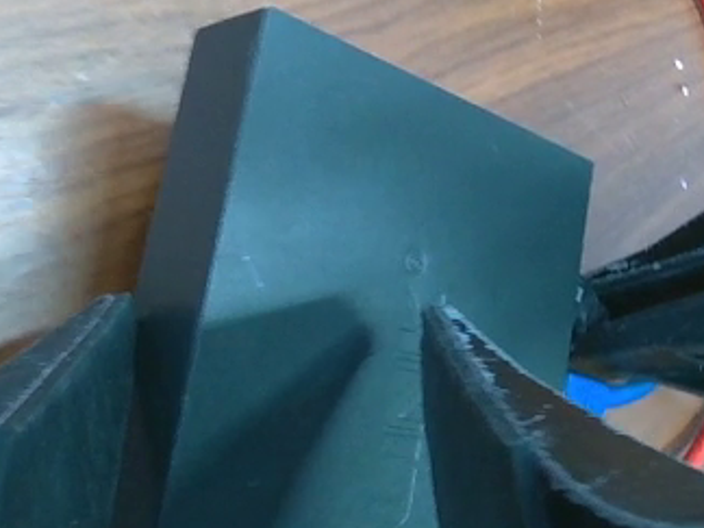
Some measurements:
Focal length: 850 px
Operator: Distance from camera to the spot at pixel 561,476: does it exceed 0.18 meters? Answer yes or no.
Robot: no
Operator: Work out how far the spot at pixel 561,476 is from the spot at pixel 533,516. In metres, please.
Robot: about 0.004 meters
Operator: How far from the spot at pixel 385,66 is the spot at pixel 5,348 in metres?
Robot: about 0.092 meters
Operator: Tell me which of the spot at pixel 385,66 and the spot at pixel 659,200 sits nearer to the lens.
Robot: the spot at pixel 385,66
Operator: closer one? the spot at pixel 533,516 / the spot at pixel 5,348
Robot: the spot at pixel 533,516
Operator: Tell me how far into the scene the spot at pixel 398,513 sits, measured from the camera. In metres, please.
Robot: about 0.171 meters
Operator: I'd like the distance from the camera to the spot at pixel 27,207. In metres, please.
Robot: about 0.165 meters
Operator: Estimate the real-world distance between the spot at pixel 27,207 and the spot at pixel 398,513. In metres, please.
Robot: about 0.095 meters
